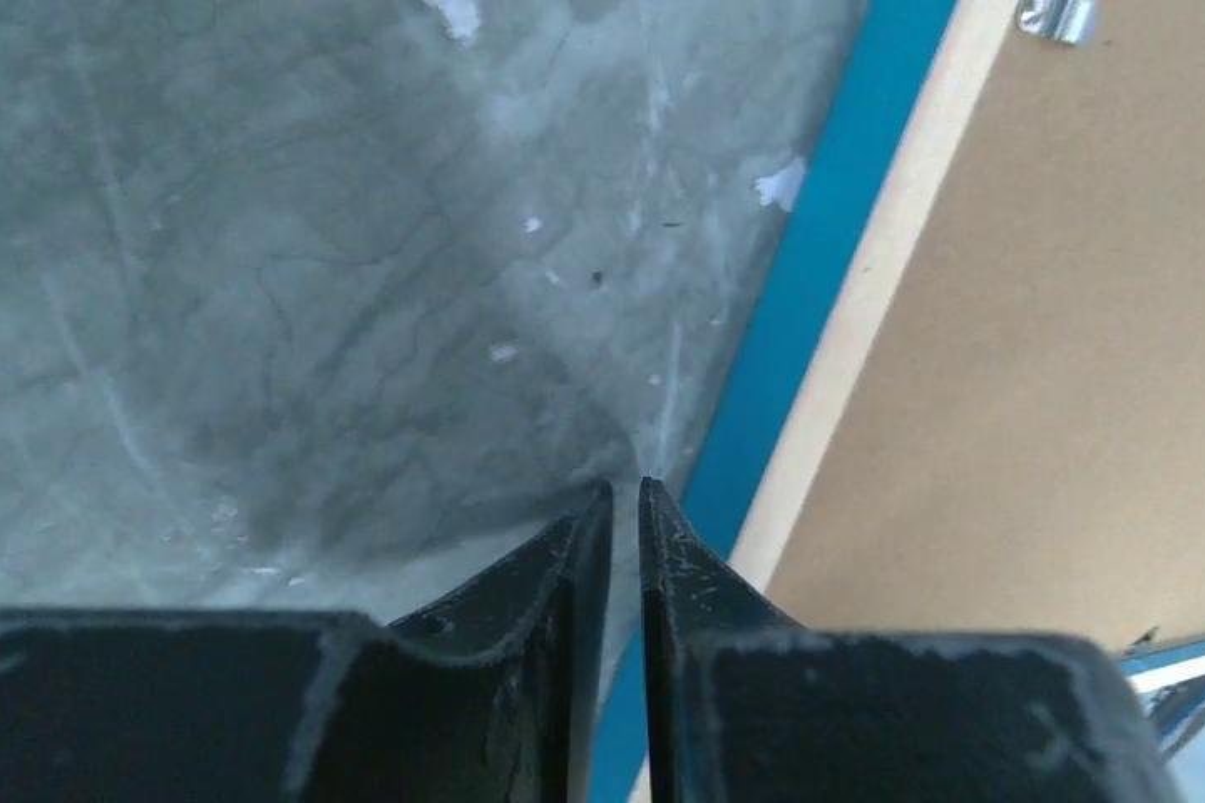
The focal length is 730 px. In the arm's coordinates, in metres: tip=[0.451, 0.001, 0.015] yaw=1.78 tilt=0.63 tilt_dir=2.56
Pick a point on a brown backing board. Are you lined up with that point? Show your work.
Brown backing board: at (1098, 430)
Going straight down, the gripper lands at: (616, 485)
Error right in the image ~ 0.172 m
Error up in the image ~ -0.028 m (measured in the arm's xy plane; from this camera angle, the point appears above the landing spot)
Image right, in the arm's axes = (cos(yaw), sin(yaw)) = (cos(1.78), sin(1.78)) = (-0.208, 0.978)
Image up, in the arm's axes = (-sin(yaw), cos(yaw)) = (-0.978, -0.208)
Move = error right * image right + error up * image up = 0.172 * (-0.208, 0.978) + (-0.028) * (-0.978, -0.208) = (-0.008, 0.174) m
New position = tip + move = (0.451, 0.001) + (-0.008, 0.174) = (0.443, 0.175) m
Distance to move = sqrt((-0.008)**2 + 0.174**2) = 0.174 m
Lined up (within 0.02 m)? 0.174 >= 0.02, so no
